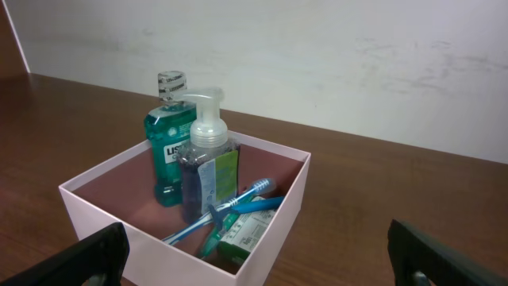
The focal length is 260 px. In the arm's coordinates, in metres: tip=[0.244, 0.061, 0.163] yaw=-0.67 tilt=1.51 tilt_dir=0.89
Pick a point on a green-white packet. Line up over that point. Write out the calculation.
Green-white packet: pixel (248, 233)
Spot straight below the gripper: below the image
Gap right in the image: about 0.004 m
Gap up in the image: about 0.140 m
Image right, in the arm's axes = (cos(yaw), sin(yaw)) = (cos(-0.67), sin(-0.67)) = (0.784, -0.621)
Image up, in the arm's axes = (-sin(yaw), cos(yaw)) = (0.621, 0.784)
Move = gap right * image right + gap up * image up = 0.004 * (0.784, -0.621) + 0.140 * (0.621, 0.784) = (0.090, 0.107) m
Target = tip + move = (0.244, 0.061) + (0.090, 0.107) = (0.334, 0.168) m
Length of the move = sqrt(0.090^2 + 0.107^2) = 0.140 m
Lined up already (within 0.02 m)? 0.140 >= 0.02, so no
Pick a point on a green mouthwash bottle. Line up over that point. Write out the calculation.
Green mouthwash bottle: pixel (166, 147)
Spot straight below the gripper: below the image
Gap right in the image: about -0.099 m
Gap up in the image: about 0.202 m
Image right, in the arm's axes = (cos(yaw), sin(yaw)) = (cos(-0.67), sin(-0.67)) = (0.784, -0.621)
Image up, in the arm's axes = (-sin(yaw), cos(yaw)) = (0.621, 0.784)
Move = gap right * image right + gap up * image up = -0.099 * (0.784, -0.621) + 0.202 * (0.621, 0.784) = (0.048, 0.220) m
Target = tip + move = (0.244, 0.061) + (0.048, 0.220) = (0.292, 0.281) m
Length of the move = sqrt(0.048^2 + 0.220^2) = 0.225 m
Lined up already (within 0.02 m)? 0.225 >= 0.02, so no
